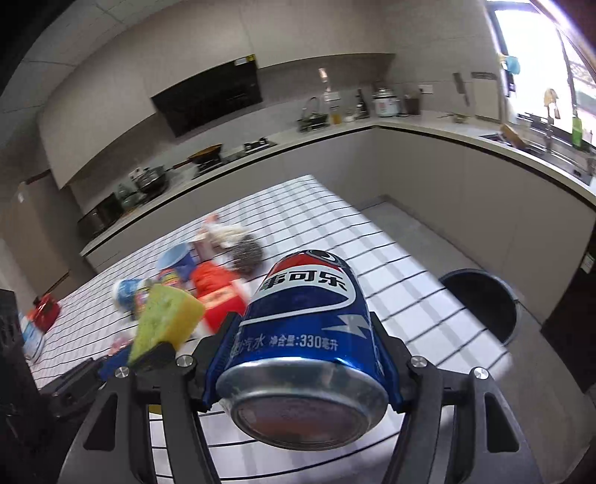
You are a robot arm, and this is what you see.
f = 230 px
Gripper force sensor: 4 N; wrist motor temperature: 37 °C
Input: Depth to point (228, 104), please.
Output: 164 centimetres.
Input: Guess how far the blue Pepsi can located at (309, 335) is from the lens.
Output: 7 centimetres.
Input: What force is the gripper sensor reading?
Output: 4 N
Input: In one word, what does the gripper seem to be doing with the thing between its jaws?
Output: Holding
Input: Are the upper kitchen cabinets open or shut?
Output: The upper cabinets are shut.
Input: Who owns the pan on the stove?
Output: Can't tell from the photo.
